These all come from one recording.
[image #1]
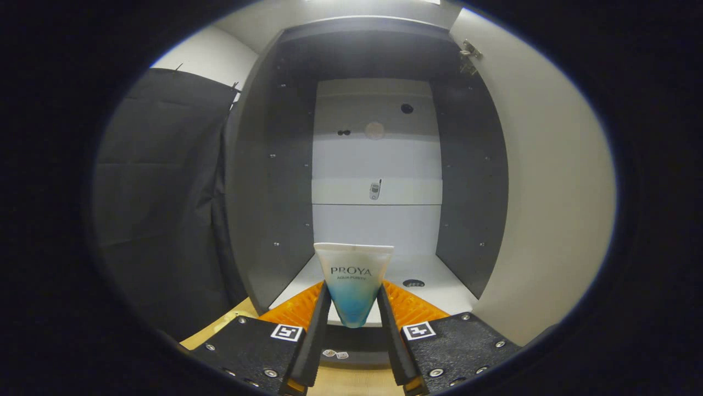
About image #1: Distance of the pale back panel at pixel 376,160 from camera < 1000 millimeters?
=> yes
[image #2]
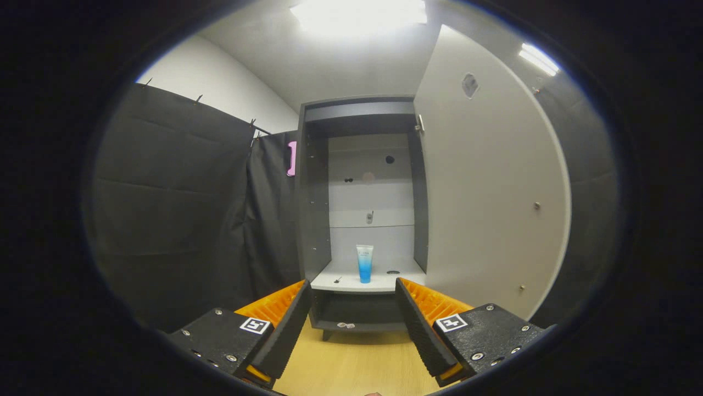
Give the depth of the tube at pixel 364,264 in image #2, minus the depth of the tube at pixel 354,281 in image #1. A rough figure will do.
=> 369 millimeters
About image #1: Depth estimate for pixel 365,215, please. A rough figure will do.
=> around 445 millimeters
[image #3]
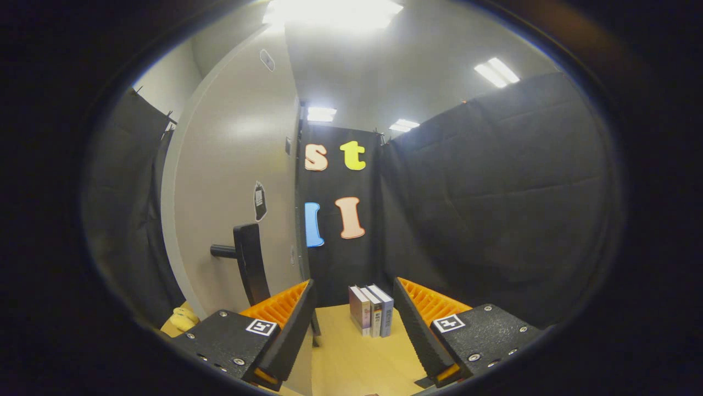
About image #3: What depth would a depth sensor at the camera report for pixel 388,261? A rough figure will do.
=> around 1148 millimeters
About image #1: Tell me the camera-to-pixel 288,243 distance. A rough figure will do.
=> around 318 millimeters
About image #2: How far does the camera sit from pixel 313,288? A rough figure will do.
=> around 486 millimeters
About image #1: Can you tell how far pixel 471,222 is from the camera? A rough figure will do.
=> around 280 millimeters
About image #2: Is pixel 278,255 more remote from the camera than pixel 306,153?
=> yes
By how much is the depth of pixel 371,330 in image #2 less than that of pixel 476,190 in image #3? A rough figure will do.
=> 270 millimeters
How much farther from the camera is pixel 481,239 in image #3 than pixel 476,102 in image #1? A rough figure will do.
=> 462 millimeters
